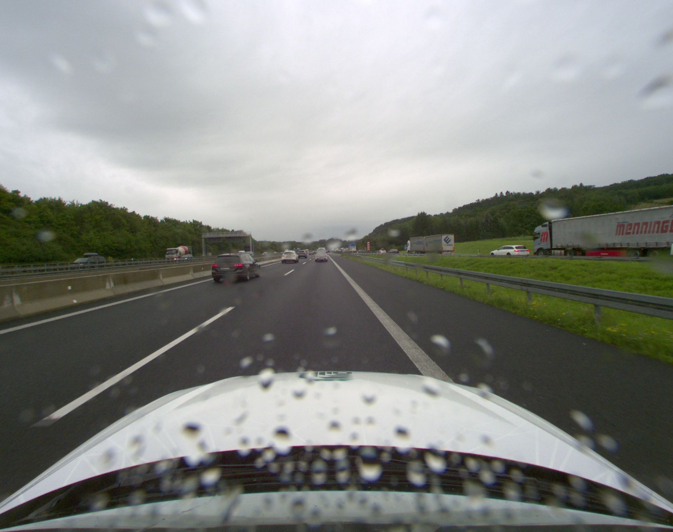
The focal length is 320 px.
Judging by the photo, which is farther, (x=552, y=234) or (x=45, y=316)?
(x=552, y=234)

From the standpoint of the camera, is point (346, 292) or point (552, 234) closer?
point (346, 292)

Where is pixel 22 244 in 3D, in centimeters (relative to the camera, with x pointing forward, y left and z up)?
(4556, 4661, 322)

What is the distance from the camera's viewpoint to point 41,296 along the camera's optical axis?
27.1 feet

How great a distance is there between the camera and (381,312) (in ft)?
26.3

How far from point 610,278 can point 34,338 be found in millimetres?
15209

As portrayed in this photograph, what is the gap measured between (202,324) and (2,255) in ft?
183

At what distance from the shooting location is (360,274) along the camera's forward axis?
20088 millimetres

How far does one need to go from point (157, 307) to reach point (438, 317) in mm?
7394

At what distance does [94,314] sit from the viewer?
783cm

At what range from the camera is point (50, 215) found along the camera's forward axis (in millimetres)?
55702

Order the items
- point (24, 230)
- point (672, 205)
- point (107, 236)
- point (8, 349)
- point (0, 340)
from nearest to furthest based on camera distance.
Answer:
point (8, 349), point (0, 340), point (672, 205), point (24, 230), point (107, 236)

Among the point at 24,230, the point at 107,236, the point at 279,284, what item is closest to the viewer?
the point at 279,284

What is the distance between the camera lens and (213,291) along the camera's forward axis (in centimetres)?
1224

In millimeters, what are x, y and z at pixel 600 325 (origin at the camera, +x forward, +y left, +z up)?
(6071, -4693, -1035)

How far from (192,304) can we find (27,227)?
6025cm

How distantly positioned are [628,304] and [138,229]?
290 ft

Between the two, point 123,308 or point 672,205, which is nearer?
point 123,308

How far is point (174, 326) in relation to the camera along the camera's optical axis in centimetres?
652

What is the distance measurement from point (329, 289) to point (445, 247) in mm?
52970

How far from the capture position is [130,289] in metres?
12.0

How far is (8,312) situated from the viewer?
7301 millimetres

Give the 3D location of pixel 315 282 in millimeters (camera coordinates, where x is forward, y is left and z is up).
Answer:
(15665, 1053, -767)
